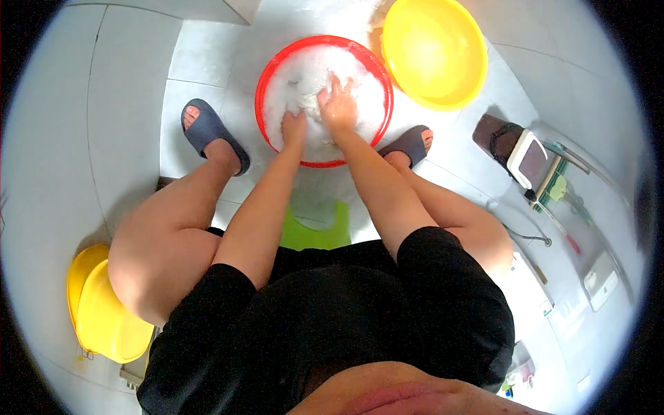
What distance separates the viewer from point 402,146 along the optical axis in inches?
26.92

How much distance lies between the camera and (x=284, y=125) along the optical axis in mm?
507

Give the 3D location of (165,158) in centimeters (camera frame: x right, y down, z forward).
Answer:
(-55.6, -15.9, 58.1)

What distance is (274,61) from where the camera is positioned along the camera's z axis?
16.06 inches

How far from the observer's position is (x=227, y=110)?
1.798ft

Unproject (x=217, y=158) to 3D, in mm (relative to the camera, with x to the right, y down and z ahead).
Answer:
(-290, -123, 521)

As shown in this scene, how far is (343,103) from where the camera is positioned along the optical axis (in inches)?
20.08

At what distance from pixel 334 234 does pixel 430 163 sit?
469mm

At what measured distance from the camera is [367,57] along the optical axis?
0.44 m

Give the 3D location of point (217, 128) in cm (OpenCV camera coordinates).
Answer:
(-31.3, -22.0, 54.3)

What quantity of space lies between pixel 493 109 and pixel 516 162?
293 millimetres

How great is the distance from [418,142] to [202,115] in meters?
0.70

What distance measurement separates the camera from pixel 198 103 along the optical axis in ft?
1.65

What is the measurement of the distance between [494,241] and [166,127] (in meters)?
0.92

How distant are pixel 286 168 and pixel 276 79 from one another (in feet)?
0.76

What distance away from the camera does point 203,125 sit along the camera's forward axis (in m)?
0.52

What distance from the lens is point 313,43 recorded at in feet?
1.32
